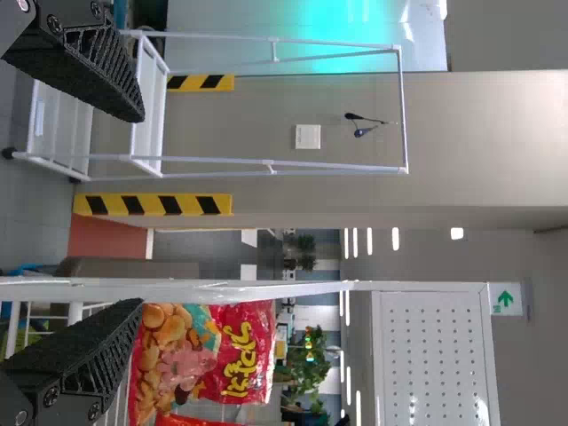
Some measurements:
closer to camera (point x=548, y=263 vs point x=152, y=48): Point x=152, y=48.
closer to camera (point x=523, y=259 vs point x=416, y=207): Point x=416, y=207.
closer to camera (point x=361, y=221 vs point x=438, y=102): Point x=438, y=102.
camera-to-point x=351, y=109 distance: 1.63 meters.
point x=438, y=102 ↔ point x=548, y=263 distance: 1.21 meters.
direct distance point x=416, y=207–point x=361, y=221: 0.38 meters.
